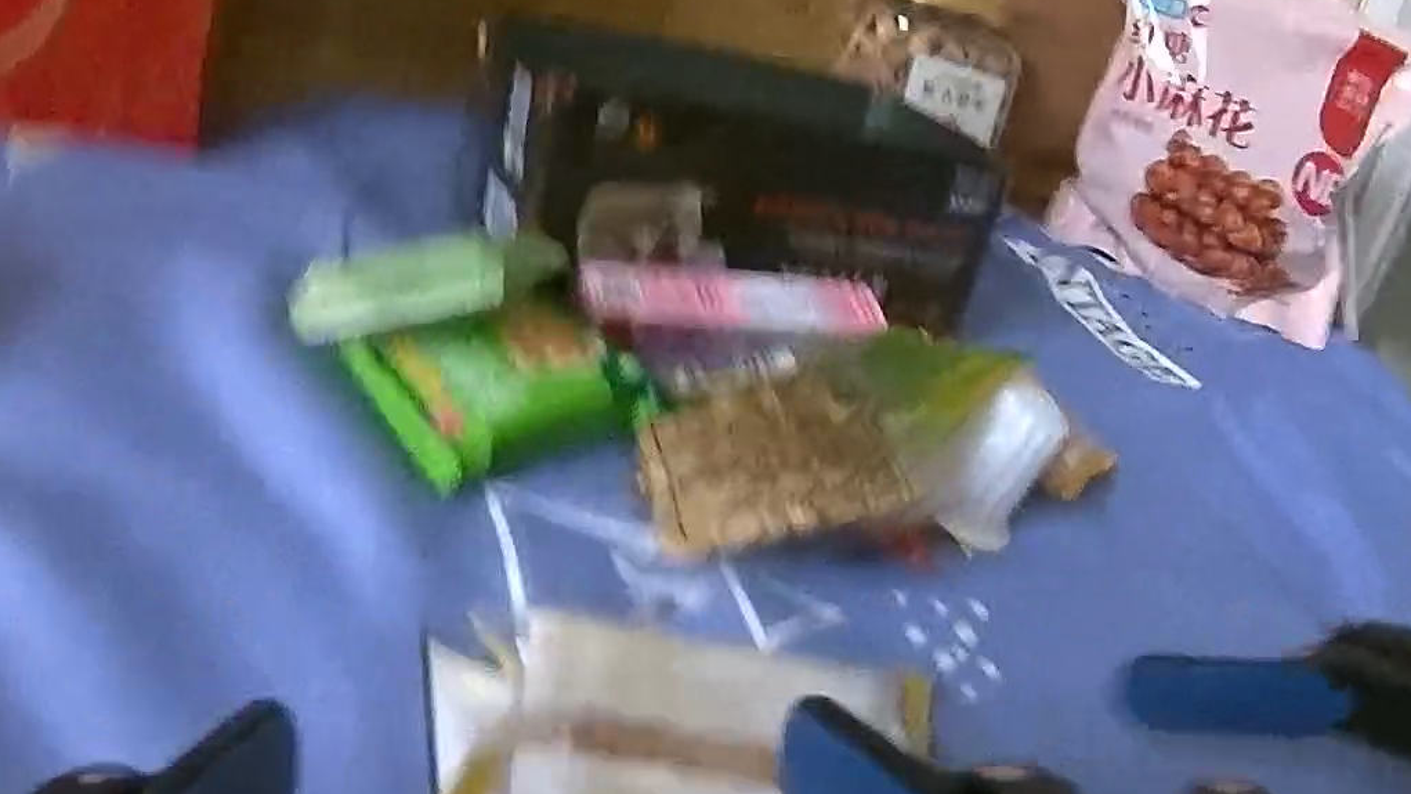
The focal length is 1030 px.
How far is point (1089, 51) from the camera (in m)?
0.56
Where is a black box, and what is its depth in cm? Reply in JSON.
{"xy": [633, 148], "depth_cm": 32.2}
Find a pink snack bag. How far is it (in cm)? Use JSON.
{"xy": [1238, 104], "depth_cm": 49.8}
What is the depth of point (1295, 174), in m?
0.49
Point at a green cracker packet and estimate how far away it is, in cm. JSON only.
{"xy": [517, 385], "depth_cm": 27.4}
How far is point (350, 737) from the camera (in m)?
0.19
